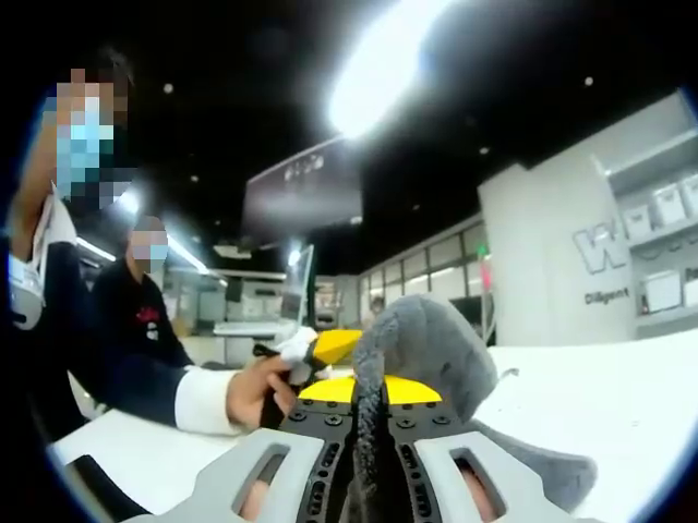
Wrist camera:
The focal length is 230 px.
Which one's nearer, pixel x=435, y=323 or pixel x=507, y=260? Pixel x=435, y=323.
If I'm looking through this camera, how far away is pixel x=476, y=315? In m, please. 3.15 m.
How far from the camera would you say pixel x=381, y=272 is? In m, please. 6.12 m.
From pixel x=310, y=210, how far is pixel x=239, y=347? In m, please. 3.71 m.
Tell me the distance from the camera to pixel x=310, y=210. In m, please. 0.72 m.
Pixel x=285, y=149 and pixel x=239, y=347: which of them is farther from the lens? Pixel x=239, y=347.
Taking depth into account, what's the distance between pixel x=507, y=260 and pixel x=476, y=315? In m, please. 1.13 m.
